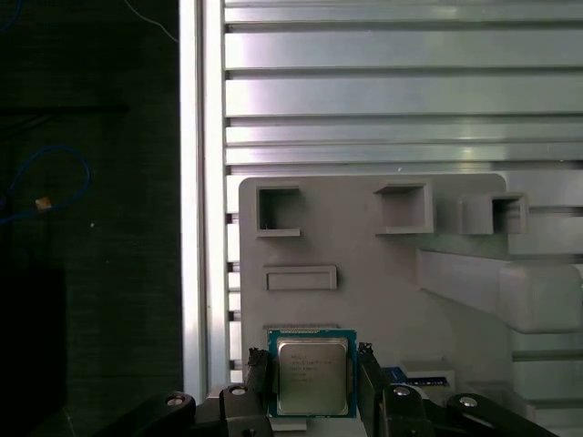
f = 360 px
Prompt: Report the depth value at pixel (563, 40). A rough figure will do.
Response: Approx. 30 centimetres

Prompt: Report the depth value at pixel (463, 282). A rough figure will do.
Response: Approx. 22 centimetres

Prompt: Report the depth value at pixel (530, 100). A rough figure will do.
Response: Approx. 30 centimetres

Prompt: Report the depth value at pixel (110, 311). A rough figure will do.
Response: Approx. 112 centimetres

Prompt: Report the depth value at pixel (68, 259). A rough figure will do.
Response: Approx. 113 centimetres

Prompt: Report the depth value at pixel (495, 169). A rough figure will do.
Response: Approx. 30 centimetres

